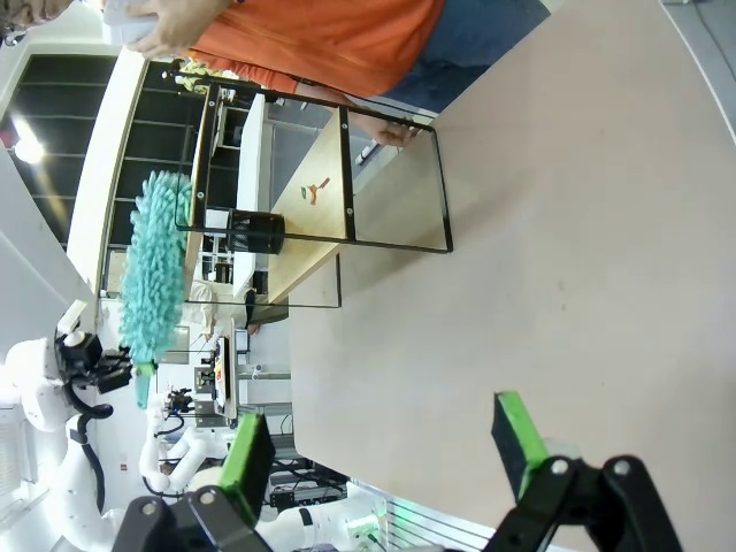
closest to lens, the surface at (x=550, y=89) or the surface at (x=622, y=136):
the surface at (x=622, y=136)
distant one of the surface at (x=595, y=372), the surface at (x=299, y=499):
the surface at (x=299, y=499)
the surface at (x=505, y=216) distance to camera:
47 cm
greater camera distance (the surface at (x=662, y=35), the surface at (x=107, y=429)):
the surface at (x=107, y=429)
